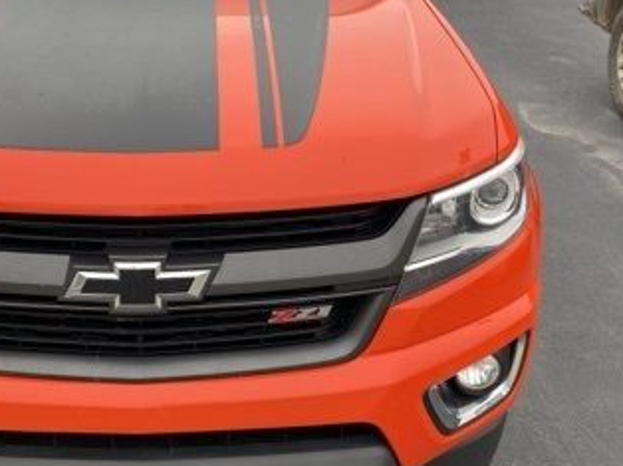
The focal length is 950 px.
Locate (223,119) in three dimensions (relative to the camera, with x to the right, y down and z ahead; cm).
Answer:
(-19, -24, 199)

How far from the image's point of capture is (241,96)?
2.07m

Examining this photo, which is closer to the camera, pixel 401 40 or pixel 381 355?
pixel 381 355

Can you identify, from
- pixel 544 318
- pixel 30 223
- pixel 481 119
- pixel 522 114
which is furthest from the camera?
pixel 522 114

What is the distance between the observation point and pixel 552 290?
374cm

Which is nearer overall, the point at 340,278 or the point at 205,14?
the point at 340,278

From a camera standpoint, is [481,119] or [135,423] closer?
[135,423]

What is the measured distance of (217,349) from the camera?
1893mm

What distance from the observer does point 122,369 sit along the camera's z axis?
1.84m

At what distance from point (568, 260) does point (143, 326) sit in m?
2.55

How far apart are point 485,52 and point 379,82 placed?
5304 mm

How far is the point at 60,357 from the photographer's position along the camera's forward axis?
72.9 inches

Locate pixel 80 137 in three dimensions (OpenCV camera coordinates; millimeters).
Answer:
(-478, -196, 1918)

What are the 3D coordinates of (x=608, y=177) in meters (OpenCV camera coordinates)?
(1.49, -0.29, 4.92)

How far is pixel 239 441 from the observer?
1.90m

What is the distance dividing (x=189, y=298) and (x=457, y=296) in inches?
21.7

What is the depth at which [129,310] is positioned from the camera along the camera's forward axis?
5.92ft

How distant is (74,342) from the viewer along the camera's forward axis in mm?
1857

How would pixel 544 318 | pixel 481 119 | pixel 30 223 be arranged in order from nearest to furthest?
pixel 30 223, pixel 481 119, pixel 544 318

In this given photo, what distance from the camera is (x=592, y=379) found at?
3193 millimetres

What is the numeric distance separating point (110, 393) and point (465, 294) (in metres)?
0.74

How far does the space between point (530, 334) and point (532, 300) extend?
0.08 metres

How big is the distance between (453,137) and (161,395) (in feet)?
2.68
